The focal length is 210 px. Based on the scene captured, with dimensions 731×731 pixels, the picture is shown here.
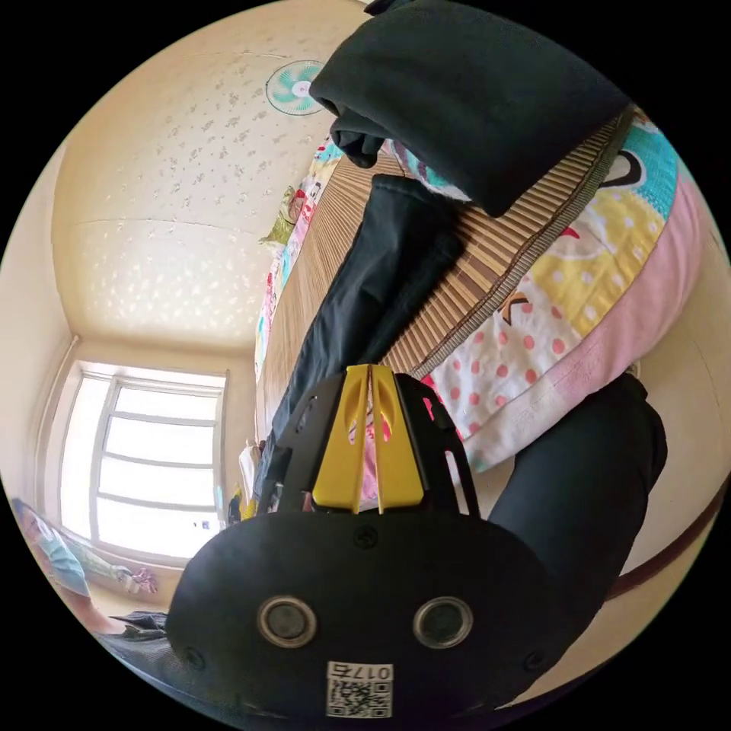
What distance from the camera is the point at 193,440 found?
1651 mm

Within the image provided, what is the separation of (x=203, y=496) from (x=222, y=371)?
1309mm

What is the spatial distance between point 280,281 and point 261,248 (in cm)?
61.3

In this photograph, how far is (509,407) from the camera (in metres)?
0.138

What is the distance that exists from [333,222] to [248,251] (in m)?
1.358

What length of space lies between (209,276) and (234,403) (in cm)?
125.1

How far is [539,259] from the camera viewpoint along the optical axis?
11.1 cm

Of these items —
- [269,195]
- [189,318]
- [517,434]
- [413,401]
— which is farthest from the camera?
[189,318]

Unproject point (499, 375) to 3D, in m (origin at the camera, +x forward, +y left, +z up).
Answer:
(0.141, -0.101, -0.002)

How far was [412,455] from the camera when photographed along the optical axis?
0.071 m

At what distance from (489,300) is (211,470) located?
2.319 metres

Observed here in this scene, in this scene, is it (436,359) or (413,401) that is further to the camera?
(436,359)

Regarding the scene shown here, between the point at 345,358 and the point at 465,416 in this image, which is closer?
the point at 465,416

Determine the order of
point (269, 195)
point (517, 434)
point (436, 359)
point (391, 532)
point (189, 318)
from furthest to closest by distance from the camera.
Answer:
point (189, 318) > point (269, 195) > point (436, 359) > point (517, 434) > point (391, 532)

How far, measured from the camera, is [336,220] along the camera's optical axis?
482 millimetres

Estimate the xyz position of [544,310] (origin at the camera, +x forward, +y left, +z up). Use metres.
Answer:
(0.113, -0.125, 0.043)

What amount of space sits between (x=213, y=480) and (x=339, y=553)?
2242 mm

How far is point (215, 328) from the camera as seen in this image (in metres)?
1.867

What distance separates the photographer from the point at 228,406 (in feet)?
6.172

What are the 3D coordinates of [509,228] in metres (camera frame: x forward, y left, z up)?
(0.130, -0.123, 0.122)

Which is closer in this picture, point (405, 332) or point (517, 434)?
point (517, 434)

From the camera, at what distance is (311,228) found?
0.694 metres

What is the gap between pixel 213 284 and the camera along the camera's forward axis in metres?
1.509
